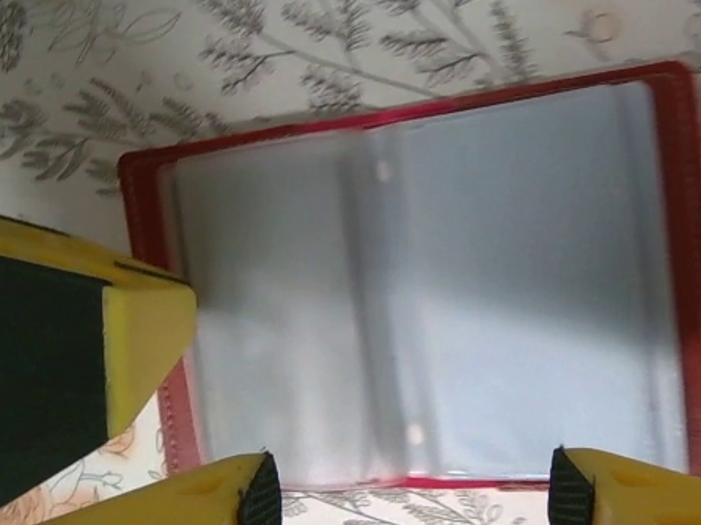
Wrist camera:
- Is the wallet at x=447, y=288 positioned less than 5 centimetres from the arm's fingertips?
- no
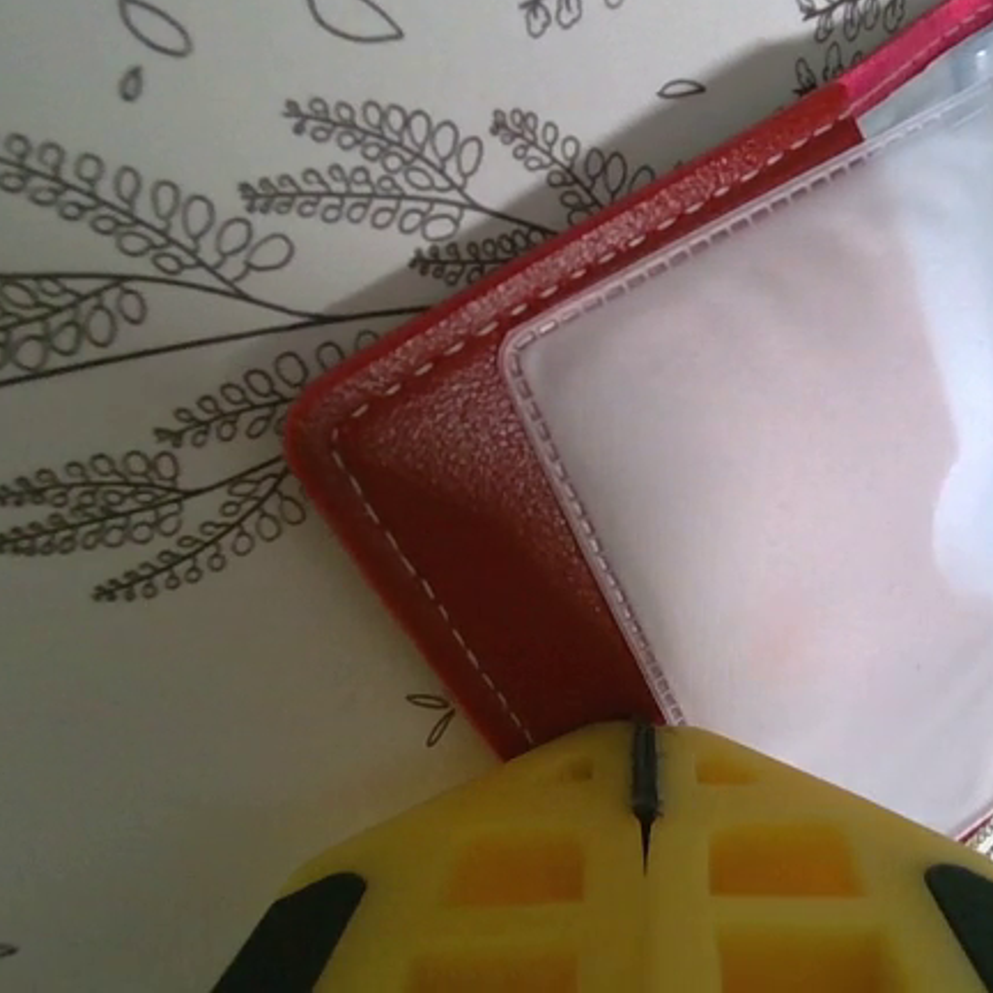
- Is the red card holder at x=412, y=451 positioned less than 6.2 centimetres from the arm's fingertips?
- yes
